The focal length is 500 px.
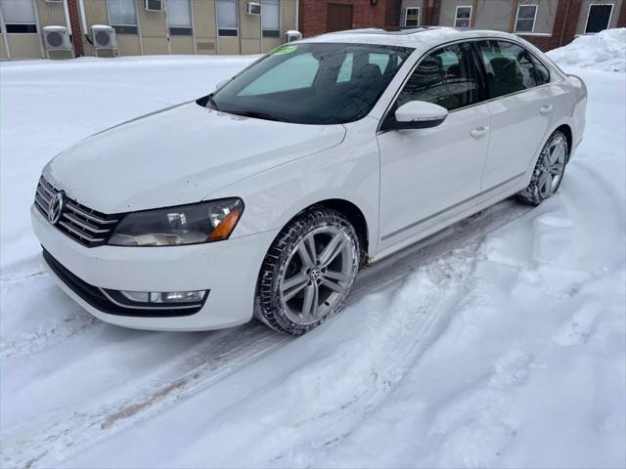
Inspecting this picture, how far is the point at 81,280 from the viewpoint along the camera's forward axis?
258 cm

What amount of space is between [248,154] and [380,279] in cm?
135

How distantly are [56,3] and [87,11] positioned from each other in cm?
98

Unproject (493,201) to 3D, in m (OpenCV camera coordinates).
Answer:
(1.44, -0.26, 4.04)

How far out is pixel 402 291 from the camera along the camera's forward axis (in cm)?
324

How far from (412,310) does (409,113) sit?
1171mm

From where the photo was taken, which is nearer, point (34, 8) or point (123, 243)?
point (123, 243)

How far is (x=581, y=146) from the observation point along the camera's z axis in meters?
6.24

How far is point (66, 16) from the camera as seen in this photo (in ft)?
55.4

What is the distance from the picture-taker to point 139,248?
2318 millimetres

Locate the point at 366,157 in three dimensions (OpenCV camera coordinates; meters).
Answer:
(0.30, -0.44, 2.86)

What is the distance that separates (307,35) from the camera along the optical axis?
68.3 ft

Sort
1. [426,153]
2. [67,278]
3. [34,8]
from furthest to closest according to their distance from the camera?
[34,8], [426,153], [67,278]

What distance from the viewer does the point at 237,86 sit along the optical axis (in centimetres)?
386

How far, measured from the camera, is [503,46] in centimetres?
401

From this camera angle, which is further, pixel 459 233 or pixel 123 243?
pixel 459 233

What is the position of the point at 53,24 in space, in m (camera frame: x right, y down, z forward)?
(-8.64, -6.98, 16.80)

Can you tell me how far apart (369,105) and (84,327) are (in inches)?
83.4

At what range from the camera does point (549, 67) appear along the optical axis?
445cm

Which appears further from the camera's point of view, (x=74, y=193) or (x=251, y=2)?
(x=251, y=2)

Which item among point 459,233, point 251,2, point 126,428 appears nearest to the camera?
point 126,428

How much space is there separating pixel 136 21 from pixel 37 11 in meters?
3.16

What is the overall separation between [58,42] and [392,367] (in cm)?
1793
